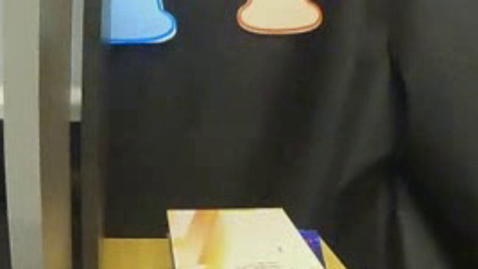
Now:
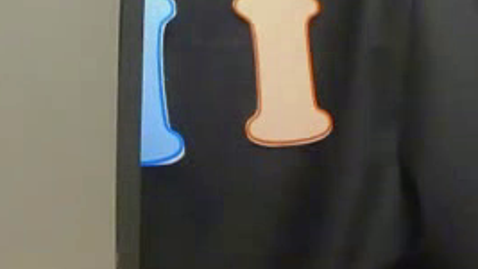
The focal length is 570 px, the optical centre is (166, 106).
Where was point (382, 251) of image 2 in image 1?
[371, 145]
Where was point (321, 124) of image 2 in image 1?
[311, 16]
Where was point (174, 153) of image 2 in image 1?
[166, 32]
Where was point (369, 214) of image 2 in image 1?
[359, 111]
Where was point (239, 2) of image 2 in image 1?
out of view
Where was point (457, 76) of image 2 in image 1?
out of view
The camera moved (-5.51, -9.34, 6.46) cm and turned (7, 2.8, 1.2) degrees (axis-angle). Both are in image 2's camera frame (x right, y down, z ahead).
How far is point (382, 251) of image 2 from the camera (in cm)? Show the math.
In image 1: (371, 145)
Lens distortion: too large to triangulate
Depth ~ 96.4 cm
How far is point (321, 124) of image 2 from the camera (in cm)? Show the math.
In image 1: (311, 16)
Lens distortion: too large to triangulate
Depth ~ 96.5 cm
